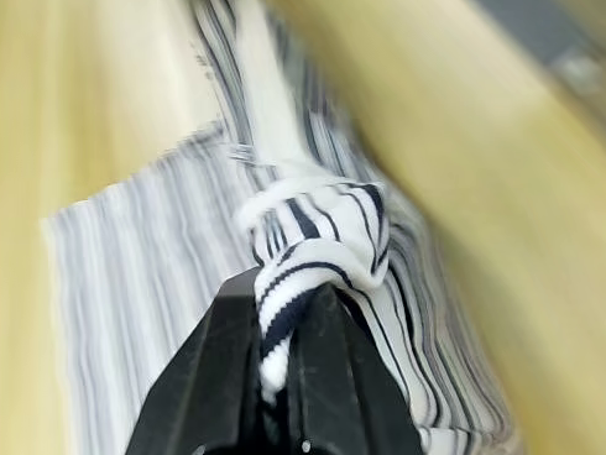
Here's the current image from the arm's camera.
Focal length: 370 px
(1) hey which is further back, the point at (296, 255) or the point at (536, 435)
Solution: The point at (536, 435)
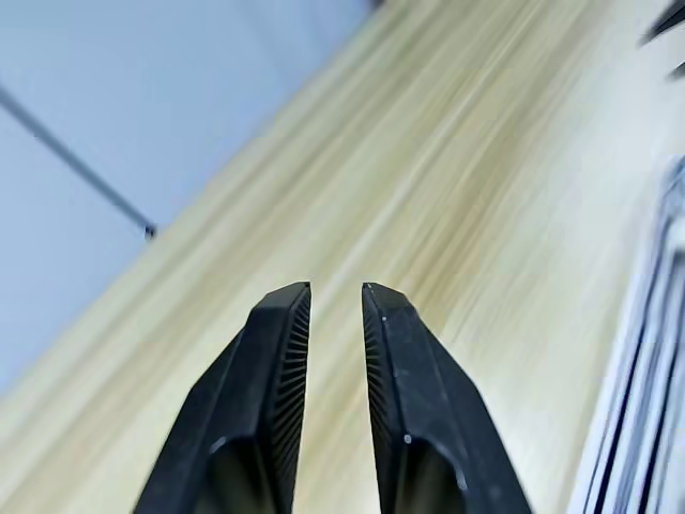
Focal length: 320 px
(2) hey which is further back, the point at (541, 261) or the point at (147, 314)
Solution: The point at (147, 314)
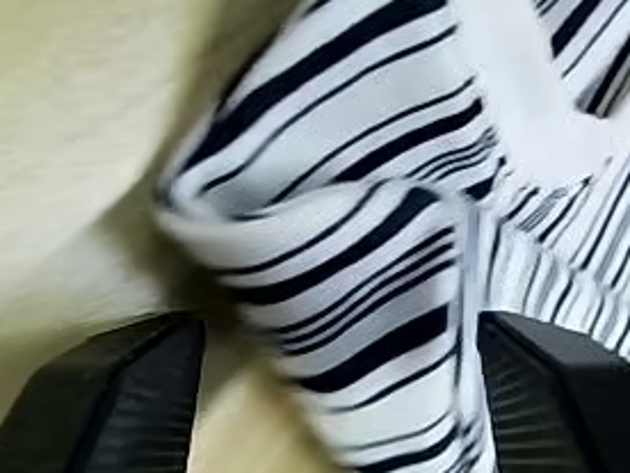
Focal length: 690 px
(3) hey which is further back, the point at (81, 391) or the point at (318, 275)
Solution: The point at (318, 275)
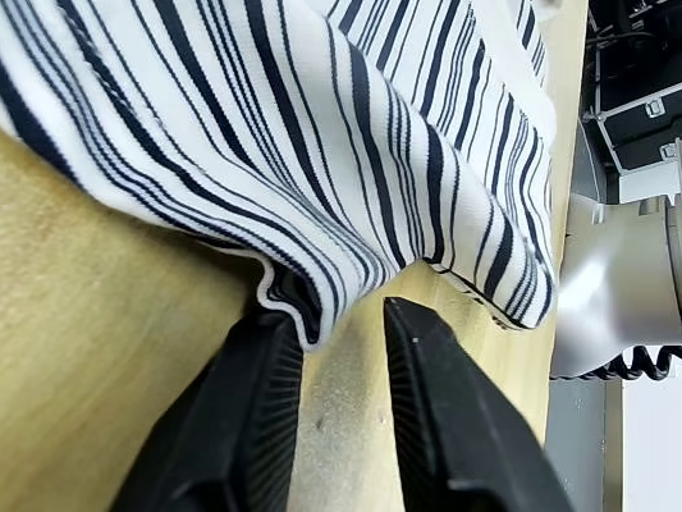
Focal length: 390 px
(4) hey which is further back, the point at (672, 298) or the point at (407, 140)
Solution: The point at (672, 298)
